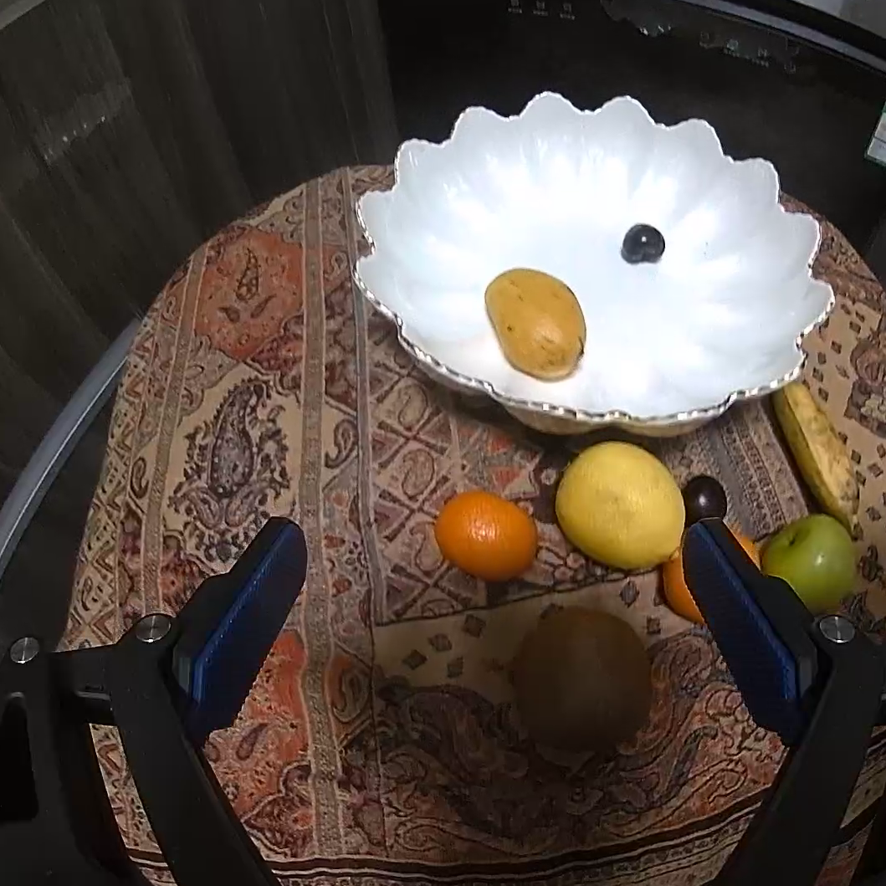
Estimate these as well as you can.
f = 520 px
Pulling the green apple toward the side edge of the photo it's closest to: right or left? Right
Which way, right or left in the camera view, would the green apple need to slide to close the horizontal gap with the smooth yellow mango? Left
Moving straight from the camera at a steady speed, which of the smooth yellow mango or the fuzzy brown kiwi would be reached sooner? The fuzzy brown kiwi
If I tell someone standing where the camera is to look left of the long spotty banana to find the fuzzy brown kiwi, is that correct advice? Yes
